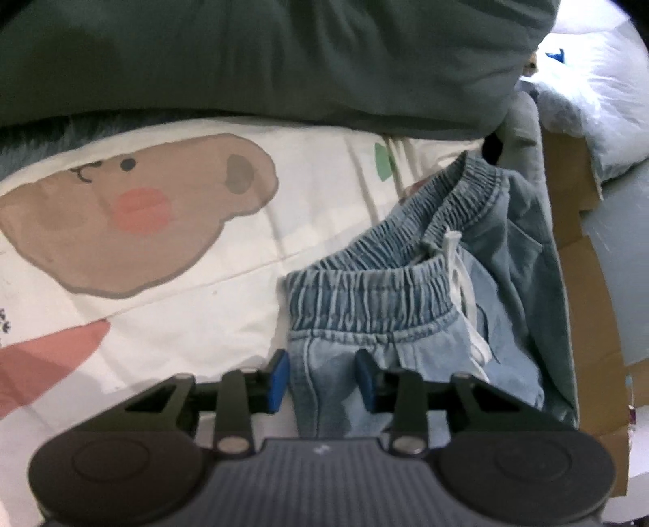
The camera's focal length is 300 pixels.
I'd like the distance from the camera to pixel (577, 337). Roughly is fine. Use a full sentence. The distance between the camera and pixel (577, 337) comes out to 0.47 meters.
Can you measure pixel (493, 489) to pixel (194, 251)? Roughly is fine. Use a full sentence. The distance separating pixel (493, 489) and pixel (194, 251) is roughly 0.17 meters.
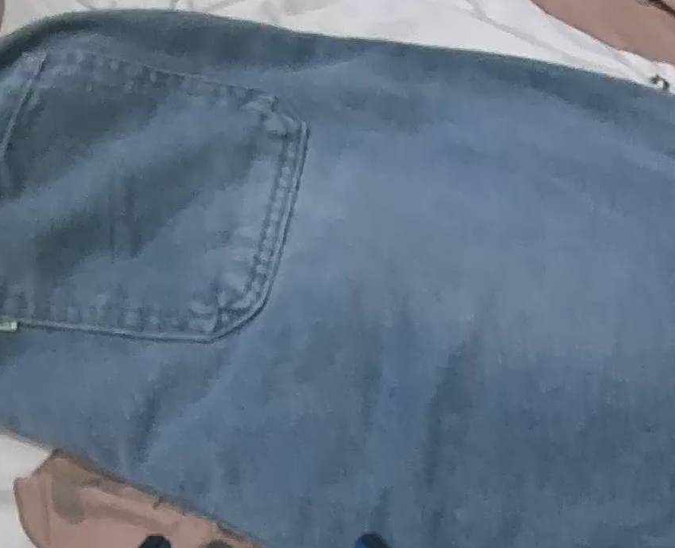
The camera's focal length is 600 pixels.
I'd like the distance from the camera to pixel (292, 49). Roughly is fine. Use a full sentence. The distance between the camera and pixel (292, 49) comes out to 0.30 meters.
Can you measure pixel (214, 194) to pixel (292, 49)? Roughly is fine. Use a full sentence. The distance separating pixel (214, 194) and pixel (292, 49) is roughly 0.09 meters.
